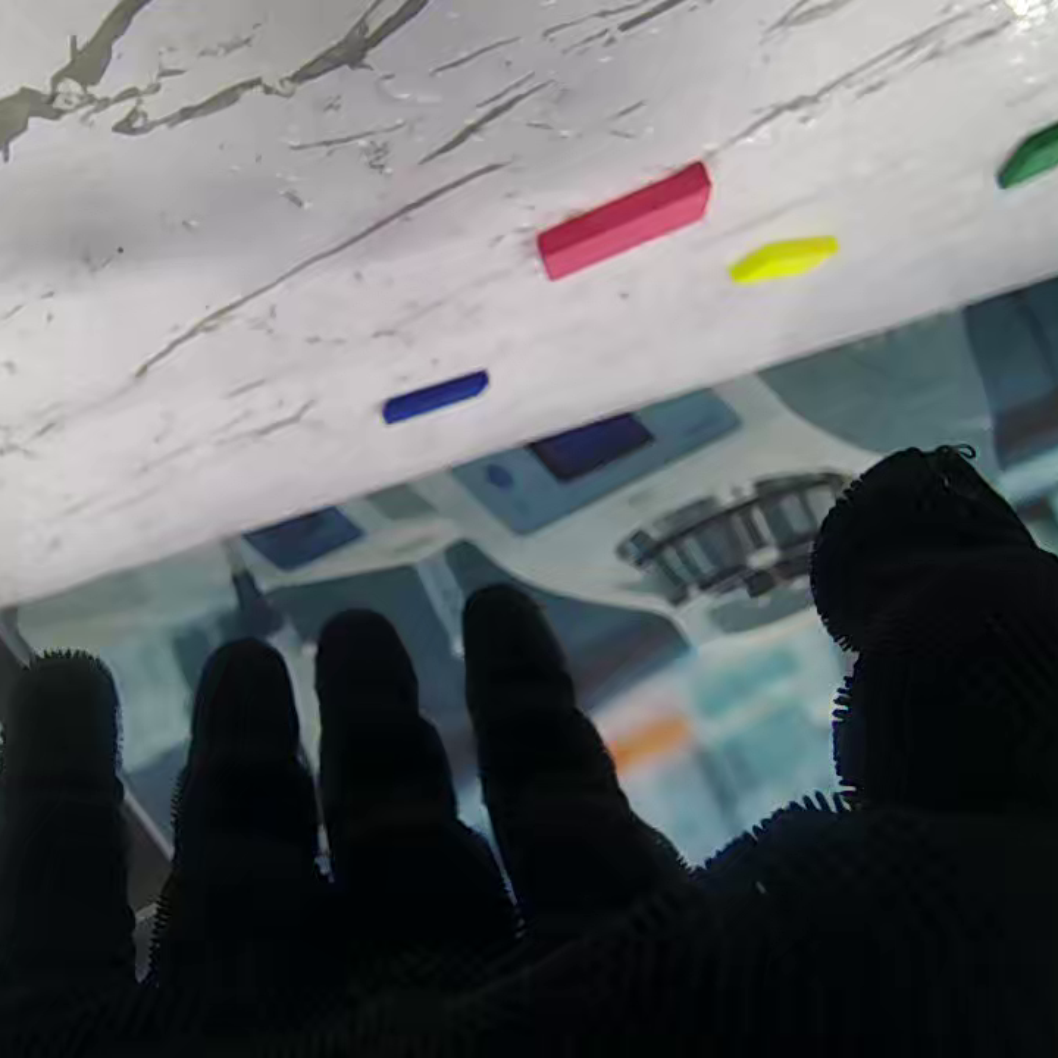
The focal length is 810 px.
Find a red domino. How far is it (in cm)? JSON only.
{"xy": [660, 207], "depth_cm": 18.9}
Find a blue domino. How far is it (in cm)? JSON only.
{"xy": [459, 394], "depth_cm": 31.2}
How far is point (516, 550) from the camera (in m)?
0.751
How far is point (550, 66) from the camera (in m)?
0.121
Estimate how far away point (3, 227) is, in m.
0.110
